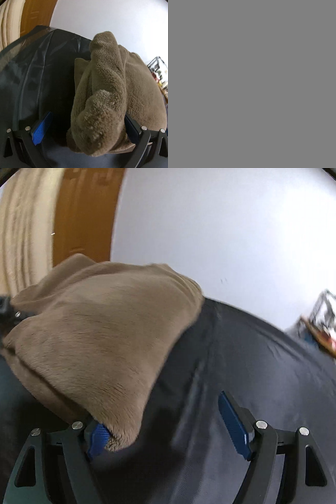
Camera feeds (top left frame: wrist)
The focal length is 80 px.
Query: How far back from the lens is the folded brown fleece garment @ x=110, y=93? A rough figure will do.
Result: 7 centimetres
Query: distance camera the spot at x=79, y=41
A rough figure will do.
Result: 31 centimetres
Query: Determine the distance from the spot at x=79, y=41 to the folded brown fleece garment @ x=110, y=93. A rough figure will do.
Result: 31 centimetres
Query: Could you estimate how far the spot at x=106, y=34 is from the camera? A rough figure will do.
Result: 12 centimetres
Query: The spot at x=46, y=59 from the spot at x=72, y=51, distance? A rough figure will do.
Result: 10 centimetres
